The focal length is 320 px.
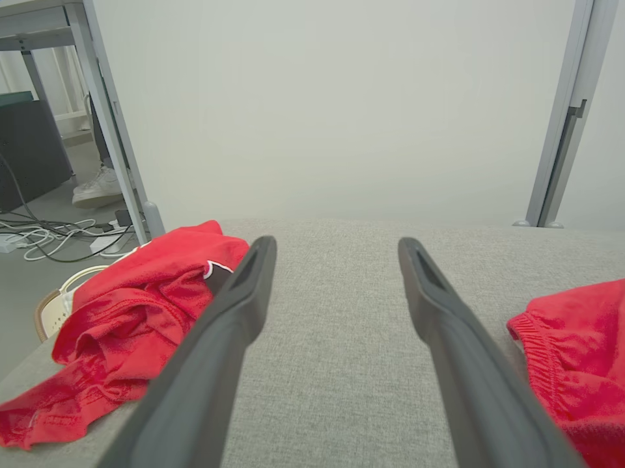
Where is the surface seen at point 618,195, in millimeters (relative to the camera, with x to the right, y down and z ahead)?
(638, -80, 589)

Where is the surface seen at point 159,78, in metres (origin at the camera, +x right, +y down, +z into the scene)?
(-0.345, -0.351, 0.738)

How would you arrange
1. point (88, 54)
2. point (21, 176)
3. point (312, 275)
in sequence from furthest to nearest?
1. point (21, 176)
2. point (88, 54)
3. point (312, 275)

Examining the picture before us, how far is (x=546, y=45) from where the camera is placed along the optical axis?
0.510 meters

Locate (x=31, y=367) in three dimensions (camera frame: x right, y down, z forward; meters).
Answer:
(-0.225, 0.107, 0.271)

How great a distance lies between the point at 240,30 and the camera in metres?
0.642

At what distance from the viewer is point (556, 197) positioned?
628 mm

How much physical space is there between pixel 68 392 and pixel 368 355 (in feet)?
0.675

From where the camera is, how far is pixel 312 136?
2.321 ft

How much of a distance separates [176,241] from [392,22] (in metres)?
0.548

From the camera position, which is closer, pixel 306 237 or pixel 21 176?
pixel 306 237

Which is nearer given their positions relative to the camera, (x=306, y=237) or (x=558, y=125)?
(x=306, y=237)

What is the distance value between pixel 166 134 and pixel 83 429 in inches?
28.44

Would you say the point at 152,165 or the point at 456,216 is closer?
the point at 456,216

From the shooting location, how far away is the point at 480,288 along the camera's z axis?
29.1 centimetres

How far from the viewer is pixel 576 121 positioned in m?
0.554

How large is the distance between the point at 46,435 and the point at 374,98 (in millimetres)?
655

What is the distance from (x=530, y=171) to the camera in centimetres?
61.6

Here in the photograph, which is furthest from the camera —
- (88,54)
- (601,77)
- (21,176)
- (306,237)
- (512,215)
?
(21,176)

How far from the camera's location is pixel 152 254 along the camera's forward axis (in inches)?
11.49

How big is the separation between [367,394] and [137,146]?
85.6 cm

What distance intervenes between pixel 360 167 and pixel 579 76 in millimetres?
452

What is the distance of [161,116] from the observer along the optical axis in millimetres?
782
